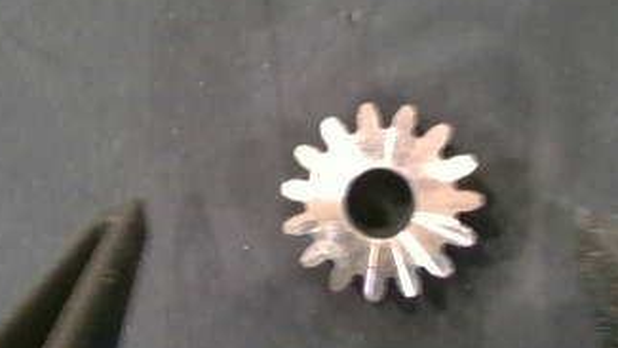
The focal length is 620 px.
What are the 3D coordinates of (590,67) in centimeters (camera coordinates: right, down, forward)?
(6.7, -2.5, 15.0)

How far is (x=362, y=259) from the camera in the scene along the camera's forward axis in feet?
0.467

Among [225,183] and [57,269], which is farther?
[225,183]

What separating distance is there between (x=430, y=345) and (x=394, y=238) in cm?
3.6

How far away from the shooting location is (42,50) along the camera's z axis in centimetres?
16.3

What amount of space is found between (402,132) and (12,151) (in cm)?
10.3

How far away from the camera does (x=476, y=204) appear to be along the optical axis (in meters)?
0.139

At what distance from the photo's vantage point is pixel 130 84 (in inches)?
6.34

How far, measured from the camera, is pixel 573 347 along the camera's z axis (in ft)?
0.505

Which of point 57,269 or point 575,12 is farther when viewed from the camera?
point 575,12

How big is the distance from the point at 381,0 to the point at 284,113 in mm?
36

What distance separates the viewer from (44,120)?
0.164 m

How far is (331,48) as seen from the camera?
0.156 metres

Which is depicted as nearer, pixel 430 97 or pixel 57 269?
pixel 57 269

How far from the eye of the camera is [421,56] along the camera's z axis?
15.4 cm

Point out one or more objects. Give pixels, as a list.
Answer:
- loose gear (381,200)

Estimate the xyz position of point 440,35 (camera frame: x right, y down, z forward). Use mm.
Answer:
(32, -33, 153)

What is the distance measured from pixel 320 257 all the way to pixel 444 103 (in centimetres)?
4.8
